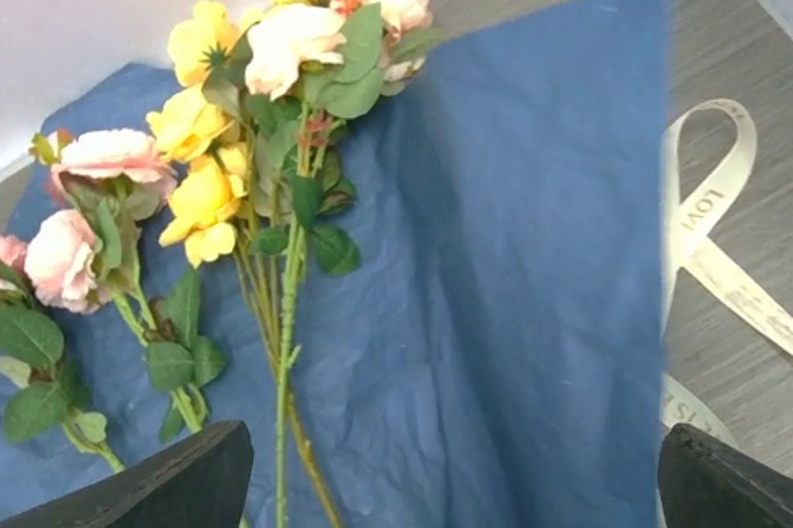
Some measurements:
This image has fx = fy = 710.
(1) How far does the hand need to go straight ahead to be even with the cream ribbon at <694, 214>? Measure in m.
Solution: about 0.256 m
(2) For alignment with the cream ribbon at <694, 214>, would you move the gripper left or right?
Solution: right
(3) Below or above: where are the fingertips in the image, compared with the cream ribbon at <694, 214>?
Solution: below
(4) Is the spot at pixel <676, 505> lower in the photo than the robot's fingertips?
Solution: yes
